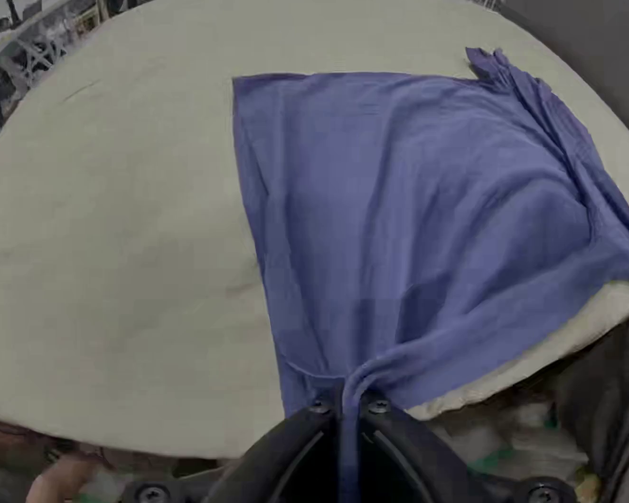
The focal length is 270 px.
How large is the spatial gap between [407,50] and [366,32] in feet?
0.305

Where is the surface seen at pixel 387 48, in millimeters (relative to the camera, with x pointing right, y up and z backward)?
(109, 339, -357)

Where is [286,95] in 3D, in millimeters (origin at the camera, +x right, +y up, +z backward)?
(-36, 175, -274)

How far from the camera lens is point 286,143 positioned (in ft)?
0.801

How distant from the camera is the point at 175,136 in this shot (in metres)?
0.251

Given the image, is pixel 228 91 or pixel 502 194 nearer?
pixel 502 194

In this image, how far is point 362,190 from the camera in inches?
8.68

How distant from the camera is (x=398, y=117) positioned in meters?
0.257

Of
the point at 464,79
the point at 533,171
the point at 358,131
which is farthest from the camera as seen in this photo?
the point at 464,79

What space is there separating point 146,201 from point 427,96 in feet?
1.027

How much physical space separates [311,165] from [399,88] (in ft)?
0.499

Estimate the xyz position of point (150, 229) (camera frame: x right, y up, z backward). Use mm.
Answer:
(-138, 20, -203)

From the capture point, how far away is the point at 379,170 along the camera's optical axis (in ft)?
0.756

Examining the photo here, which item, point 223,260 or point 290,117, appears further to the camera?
point 290,117

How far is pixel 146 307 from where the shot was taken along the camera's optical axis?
0.182 m

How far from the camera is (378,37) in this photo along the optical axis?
37.9cm

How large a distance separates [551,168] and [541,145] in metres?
0.095

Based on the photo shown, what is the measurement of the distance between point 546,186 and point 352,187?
0.543 ft

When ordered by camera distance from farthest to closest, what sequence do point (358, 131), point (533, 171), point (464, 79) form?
point (464, 79)
point (358, 131)
point (533, 171)

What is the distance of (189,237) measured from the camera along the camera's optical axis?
0.662ft

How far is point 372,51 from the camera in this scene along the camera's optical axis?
1.140 ft

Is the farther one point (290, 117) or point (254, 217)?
point (290, 117)

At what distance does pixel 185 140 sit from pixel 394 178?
8.31 inches
